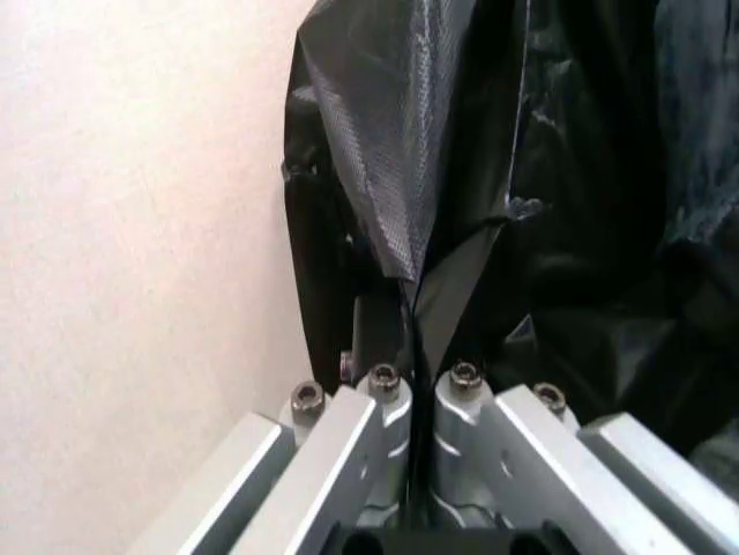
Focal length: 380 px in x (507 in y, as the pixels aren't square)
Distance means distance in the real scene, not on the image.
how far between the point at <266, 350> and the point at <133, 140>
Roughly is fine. Estimated: 146mm.
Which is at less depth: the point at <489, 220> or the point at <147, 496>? Closer: the point at <489, 220>
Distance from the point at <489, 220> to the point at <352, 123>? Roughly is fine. ~51mm
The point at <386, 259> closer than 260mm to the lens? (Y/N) Y
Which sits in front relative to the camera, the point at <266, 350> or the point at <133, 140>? The point at <133, 140> is nearer the lens.
